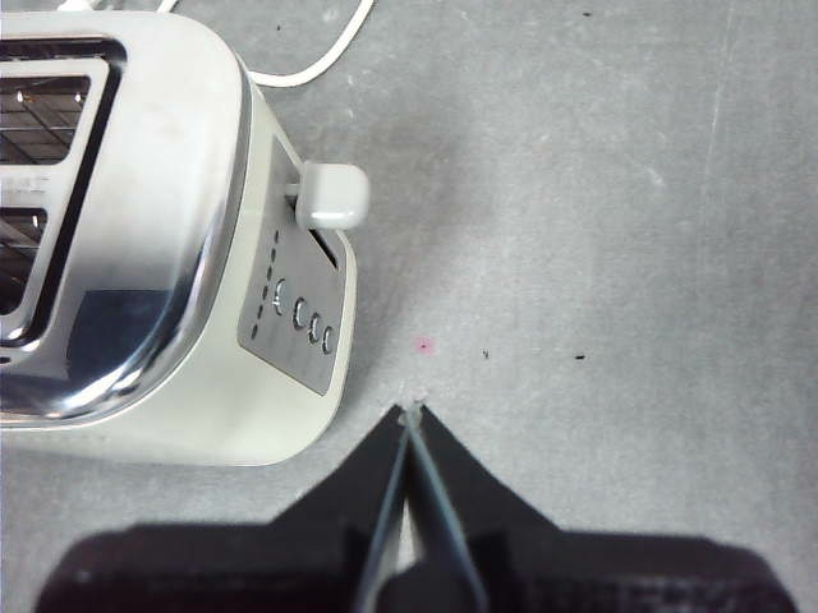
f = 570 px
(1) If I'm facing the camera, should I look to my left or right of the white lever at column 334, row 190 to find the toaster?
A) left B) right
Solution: B) right
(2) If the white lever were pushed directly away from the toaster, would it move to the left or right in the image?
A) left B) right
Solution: B) right
